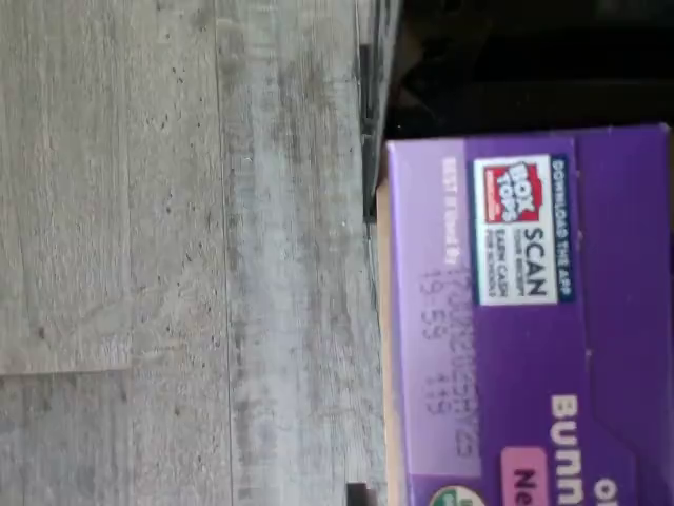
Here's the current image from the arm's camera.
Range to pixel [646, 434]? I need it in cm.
10.5
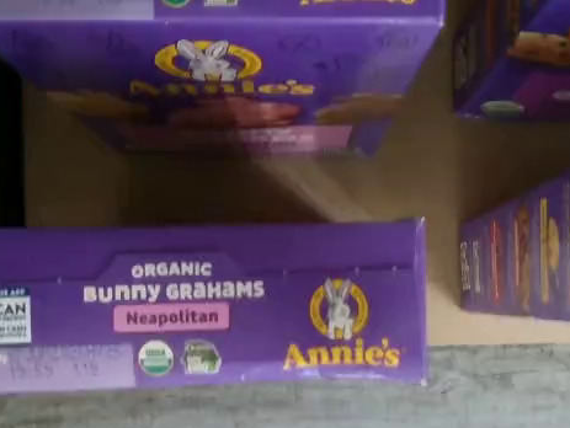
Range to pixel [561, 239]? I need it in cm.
23.7
